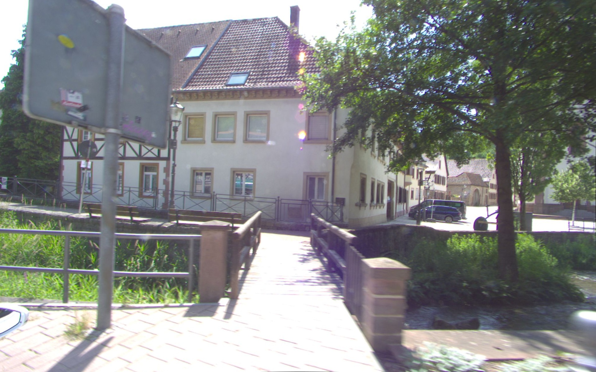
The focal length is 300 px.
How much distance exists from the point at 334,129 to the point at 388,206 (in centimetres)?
1411

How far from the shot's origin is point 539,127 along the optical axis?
11.9 meters

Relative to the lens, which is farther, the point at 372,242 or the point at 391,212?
the point at 391,212

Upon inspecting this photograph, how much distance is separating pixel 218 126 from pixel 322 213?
716 centimetres

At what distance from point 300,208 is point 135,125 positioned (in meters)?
8.95

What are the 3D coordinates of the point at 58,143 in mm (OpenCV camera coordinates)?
(-16492, -3157, 20939)

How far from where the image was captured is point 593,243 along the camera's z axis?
1751 centimetres

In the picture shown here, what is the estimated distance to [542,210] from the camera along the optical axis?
39963 millimetres

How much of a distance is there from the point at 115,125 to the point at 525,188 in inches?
931

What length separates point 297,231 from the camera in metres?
11.7

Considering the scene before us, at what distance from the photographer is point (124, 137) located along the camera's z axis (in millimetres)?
3453

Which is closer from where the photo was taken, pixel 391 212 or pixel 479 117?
pixel 479 117

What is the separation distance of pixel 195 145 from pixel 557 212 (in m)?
46.2

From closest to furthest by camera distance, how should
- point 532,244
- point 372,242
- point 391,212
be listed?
1. point 372,242
2. point 532,244
3. point 391,212

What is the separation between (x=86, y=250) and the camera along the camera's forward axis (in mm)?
8520

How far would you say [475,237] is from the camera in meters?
15.8

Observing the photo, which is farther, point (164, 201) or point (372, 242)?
point (164, 201)

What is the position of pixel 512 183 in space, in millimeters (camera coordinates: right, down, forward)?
(6999, -243, 9989)

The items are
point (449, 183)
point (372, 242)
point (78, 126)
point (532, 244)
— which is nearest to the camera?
point (78, 126)

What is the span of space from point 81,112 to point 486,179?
8544 cm

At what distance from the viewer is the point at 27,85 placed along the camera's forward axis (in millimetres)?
2491

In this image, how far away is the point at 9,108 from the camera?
20.7m

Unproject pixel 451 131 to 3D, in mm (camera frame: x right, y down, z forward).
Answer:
(6533, -2486, 13029)
